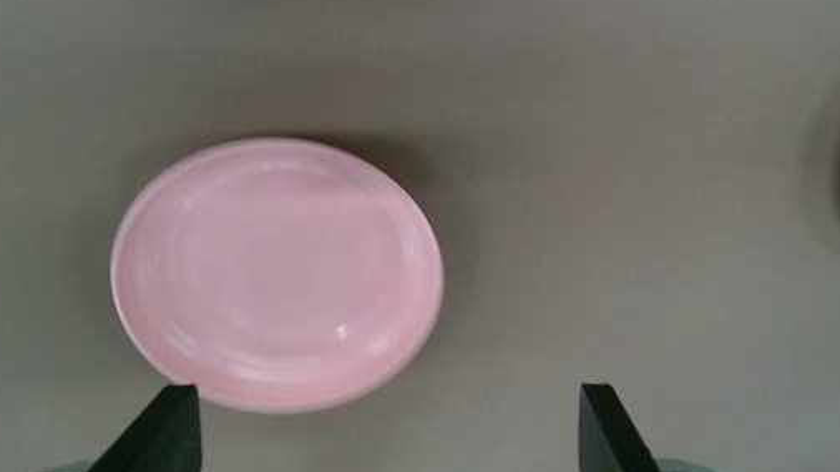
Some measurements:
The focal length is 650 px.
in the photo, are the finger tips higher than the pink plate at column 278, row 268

no

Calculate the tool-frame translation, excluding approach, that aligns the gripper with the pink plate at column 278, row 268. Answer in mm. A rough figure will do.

89 left and 32 down

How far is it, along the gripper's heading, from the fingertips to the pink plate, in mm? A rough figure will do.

247

